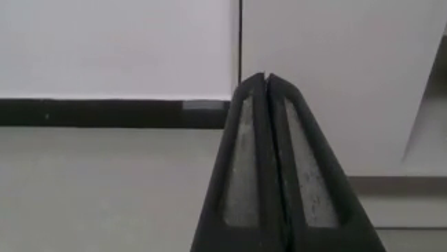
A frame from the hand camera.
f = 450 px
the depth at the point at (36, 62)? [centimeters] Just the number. 80.8
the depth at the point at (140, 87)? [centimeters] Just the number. 83.8
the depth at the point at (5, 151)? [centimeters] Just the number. 84.3
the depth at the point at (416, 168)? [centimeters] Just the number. 65.5
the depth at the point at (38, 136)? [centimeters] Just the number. 86.3
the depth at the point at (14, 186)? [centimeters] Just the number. 79.0
